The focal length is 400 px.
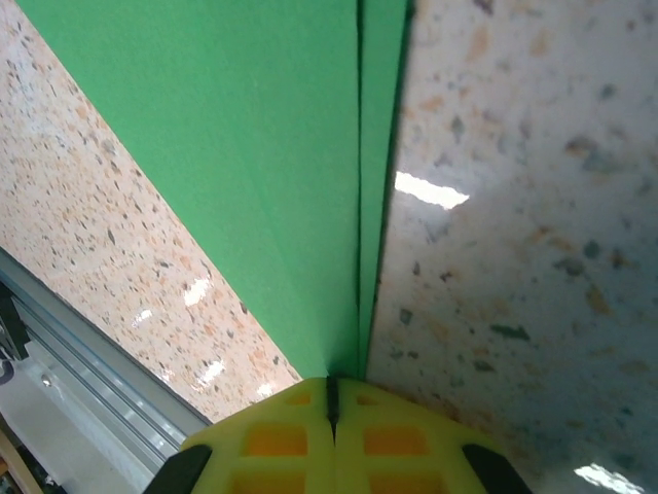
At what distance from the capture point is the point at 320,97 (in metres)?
0.063

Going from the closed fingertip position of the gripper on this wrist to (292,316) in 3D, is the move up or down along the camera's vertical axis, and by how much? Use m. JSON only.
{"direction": "up", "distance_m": 0.020}

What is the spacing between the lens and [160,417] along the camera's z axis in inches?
7.25

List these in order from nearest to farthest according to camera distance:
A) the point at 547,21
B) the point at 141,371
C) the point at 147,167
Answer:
1. the point at 547,21
2. the point at 147,167
3. the point at 141,371

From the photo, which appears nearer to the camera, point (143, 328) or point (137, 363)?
point (143, 328)

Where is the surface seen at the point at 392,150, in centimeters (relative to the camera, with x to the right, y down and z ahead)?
(0.9, -1.5, 6.1)

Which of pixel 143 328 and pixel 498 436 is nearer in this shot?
pixel 498 436

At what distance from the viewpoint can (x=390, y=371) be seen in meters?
0.082

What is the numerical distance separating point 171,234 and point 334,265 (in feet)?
0.183

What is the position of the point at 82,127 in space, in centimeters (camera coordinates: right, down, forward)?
(-7.1, -3.5, 11.4)

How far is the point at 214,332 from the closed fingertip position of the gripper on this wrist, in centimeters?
4.5

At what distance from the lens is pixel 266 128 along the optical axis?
2.83 inches

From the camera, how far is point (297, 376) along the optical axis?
10.2 centimetres

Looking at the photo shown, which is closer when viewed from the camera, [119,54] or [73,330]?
[119,54]

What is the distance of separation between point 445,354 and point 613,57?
0.163 ft

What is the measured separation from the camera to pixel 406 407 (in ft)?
0.249

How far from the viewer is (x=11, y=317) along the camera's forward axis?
272 mm

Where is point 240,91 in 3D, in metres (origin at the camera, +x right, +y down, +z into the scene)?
(-0.016, -0.029, 0.072)

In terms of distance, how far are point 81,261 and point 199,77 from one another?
0.390 feet

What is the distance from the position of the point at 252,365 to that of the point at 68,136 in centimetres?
8.9

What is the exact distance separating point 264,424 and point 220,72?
63mm

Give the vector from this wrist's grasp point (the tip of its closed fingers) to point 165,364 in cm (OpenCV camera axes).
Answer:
(-6.5, 0.9, 6.1)

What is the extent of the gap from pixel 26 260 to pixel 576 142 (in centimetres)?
24.8

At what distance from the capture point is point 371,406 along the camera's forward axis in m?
0.076

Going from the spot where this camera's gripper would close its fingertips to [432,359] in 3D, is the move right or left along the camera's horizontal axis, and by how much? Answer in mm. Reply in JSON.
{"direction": "right", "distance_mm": 17}

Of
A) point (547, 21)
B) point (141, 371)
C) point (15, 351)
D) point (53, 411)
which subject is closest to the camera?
point (547, 21)

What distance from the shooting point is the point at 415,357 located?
0.250 ft
